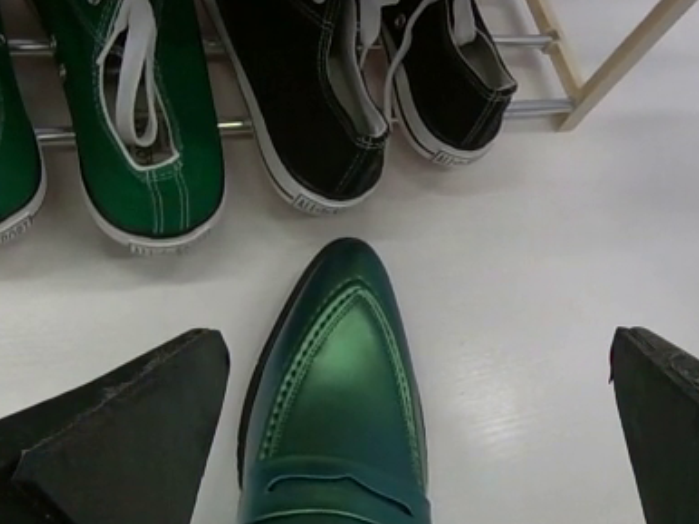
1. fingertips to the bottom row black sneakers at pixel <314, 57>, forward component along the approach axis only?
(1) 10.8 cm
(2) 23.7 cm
(2)
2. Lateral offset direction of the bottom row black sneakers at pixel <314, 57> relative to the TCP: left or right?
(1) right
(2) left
(2)
